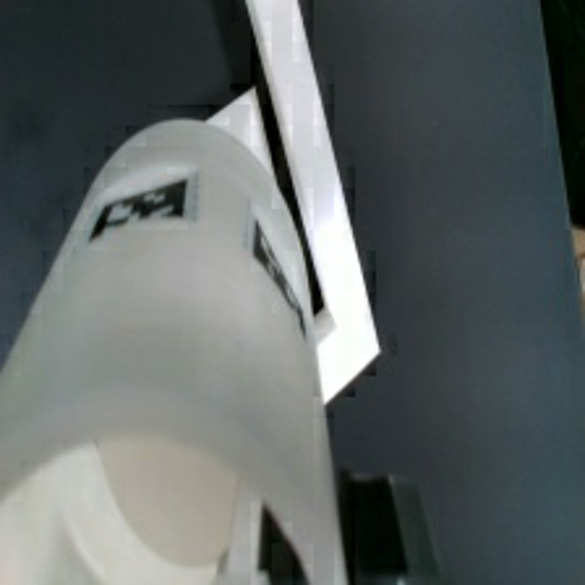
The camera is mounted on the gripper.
The spot at pixel column 468, row 246 further away than the spot at pixel column 69, row 105? Yep
Is the spot at pixel column 270, row 105 nearer to the point the photo was taken from than the spot at pixel column 547, row 547? Yep
Compute the depth of the spot at pixel column 437, row 299 in camera coordinates. Answer in inches. Reply in plain English. The spot at pixel column 437, row 299 is at a depth of 10.6 inches.
Report the depth value at the spot at pixel column 536, row 178. Answer in inches. Reply in plain English. The estimated depth of the spot at pixel column 536, row 178 from the camera is 10.8 inches.
Along the viewing direction, how far away is the spot at pixel column 343, row 231 (inches)? Reply in plain English. The estimated depth of the spot at pixel column 343, row 231 from the camera is 8.8 inches.
Judging from the image, how far is the spot at pixel column 536, row 178 from the spot at pixel column 69, row 105 (inches)? Reply in plain English. The actual distance between the spot at pixel column 536, row 178 and the spot at pixel column 69, row 105 is close to 11.2 inches.
